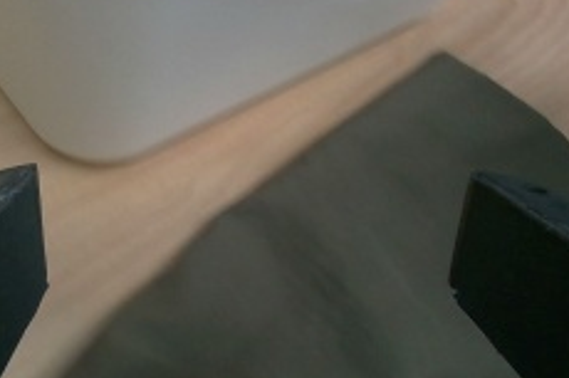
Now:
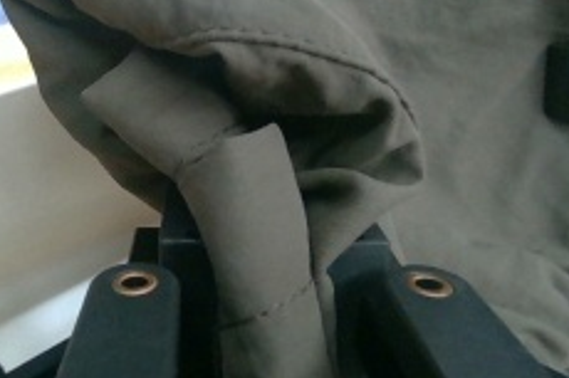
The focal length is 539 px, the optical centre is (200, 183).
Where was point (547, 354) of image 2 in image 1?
out of view
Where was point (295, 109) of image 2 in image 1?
out of view
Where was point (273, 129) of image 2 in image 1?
out of view
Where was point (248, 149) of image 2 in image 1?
out of view
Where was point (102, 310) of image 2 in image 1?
on the gripper
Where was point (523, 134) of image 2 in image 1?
out of view
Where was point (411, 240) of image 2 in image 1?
out of view
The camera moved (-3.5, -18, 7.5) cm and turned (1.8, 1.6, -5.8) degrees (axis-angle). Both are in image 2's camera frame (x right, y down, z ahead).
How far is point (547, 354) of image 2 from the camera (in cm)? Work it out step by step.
In image 1: out of view, so can't triangulate
Estimated depth ≈ 13.8 cm
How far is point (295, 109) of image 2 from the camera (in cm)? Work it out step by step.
In image 1: out of view, so can't triangulate
Estimated depth ≈ 8.8 cm
